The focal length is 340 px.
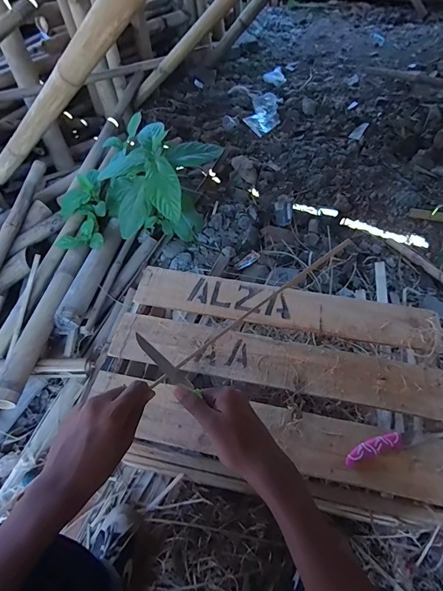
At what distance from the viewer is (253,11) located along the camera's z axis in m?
2.126

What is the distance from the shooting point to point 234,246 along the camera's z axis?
4.445ft

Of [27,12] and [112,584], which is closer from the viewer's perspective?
[112,584]

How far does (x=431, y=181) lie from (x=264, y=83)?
4.325 feet

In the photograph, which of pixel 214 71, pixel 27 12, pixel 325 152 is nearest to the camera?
pixel 27 12

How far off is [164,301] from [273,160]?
125.5cm

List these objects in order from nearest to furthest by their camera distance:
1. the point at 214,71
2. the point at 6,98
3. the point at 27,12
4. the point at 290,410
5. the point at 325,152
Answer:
the point at 290,410 < the point at 27,12 < the point at 6,98 < the point at 325,152 < the point at 214,71

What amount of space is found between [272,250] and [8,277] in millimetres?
926

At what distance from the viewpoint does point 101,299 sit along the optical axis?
110.1cm

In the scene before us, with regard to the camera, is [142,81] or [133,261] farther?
[142,81]

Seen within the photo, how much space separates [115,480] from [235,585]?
0.345 meters

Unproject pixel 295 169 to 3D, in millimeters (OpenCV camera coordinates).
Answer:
(351, -595, 1620)

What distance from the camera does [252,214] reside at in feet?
4.743

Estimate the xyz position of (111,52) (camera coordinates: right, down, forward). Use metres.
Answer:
(-0.503, -1.109, 1.565)

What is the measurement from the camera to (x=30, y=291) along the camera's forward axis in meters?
1.063

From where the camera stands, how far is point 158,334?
0.640m

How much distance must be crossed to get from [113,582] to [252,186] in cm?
141.2

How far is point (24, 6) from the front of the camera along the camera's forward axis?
3.660ft

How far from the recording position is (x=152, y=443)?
53.7 centimetres

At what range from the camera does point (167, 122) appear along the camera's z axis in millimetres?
1862

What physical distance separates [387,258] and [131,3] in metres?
1.104

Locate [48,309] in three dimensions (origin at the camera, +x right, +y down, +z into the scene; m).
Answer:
(-0.513, 0.042, 1.012)

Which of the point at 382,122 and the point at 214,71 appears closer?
the point at 382,122
